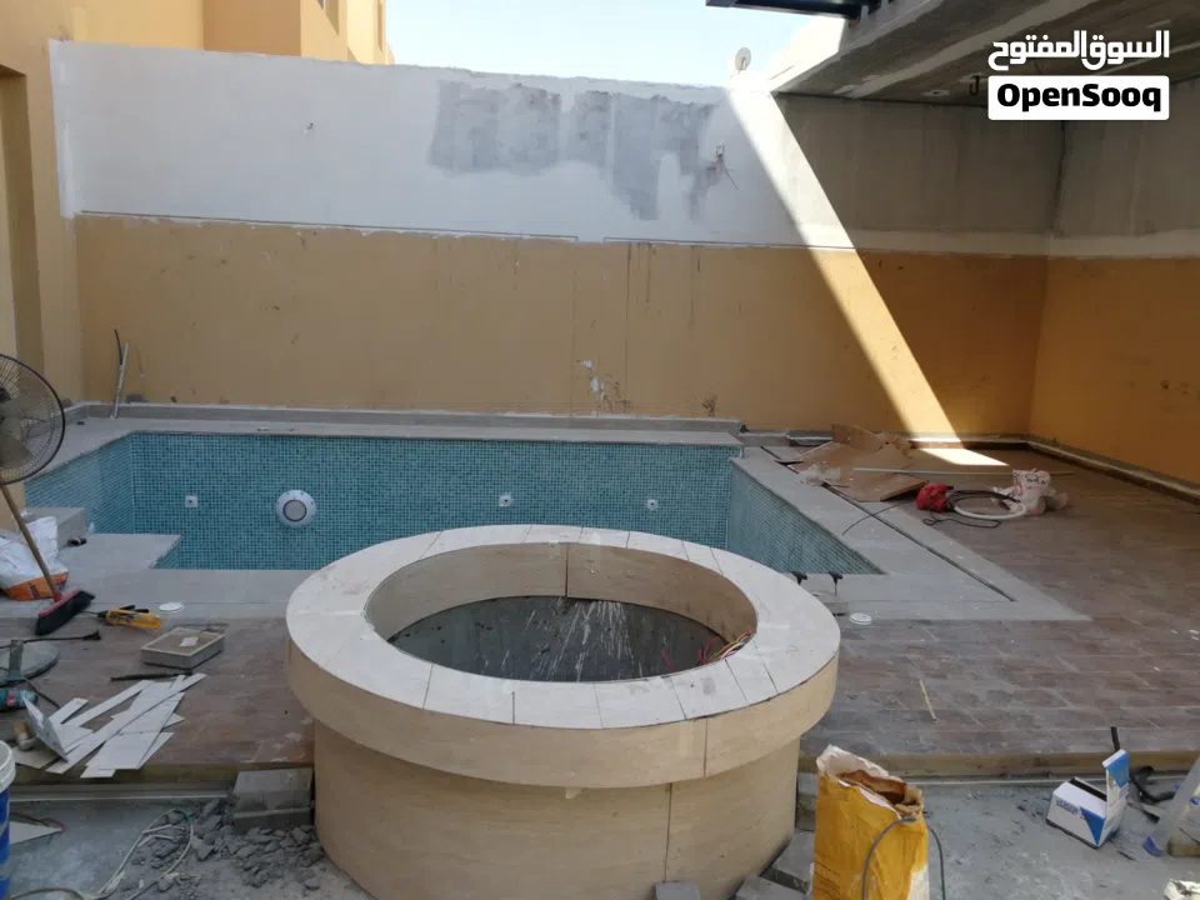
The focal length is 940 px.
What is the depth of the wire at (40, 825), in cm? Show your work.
Opposite edges: (15, 834), (63, 824)
Physical size: about 12.7 cm
Size in the image = sqrt((63 - 15)^2 + (834 - 824)^2) = 49 px
Distance from the camera = focal length * physical size / size in the image = 940 * 12.7 / 49 = 243.6 cm
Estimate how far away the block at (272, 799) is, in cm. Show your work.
Opposite edges: (230, 796), (313, 796)
Physical size: about 22.3 cm
Size in the image = 313 - 230 = 83 px
Distance from the camera = focal length * physical size / size in the image = 940 * 22.3 / 83 = 252.6 cm
